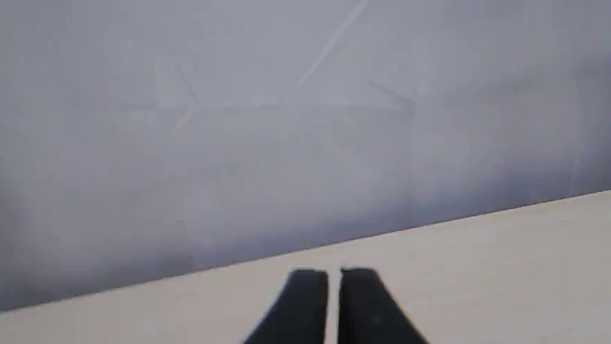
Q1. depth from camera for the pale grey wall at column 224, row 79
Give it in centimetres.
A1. 67.6 centimetres

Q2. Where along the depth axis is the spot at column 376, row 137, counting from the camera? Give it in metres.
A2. 0.696 metres

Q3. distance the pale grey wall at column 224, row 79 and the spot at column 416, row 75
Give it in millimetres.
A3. 206 millimetres

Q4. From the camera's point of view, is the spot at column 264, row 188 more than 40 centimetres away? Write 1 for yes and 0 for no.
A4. 1

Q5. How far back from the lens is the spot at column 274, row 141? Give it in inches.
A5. 27.5 inches

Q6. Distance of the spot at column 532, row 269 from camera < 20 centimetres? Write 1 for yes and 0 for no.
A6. 0

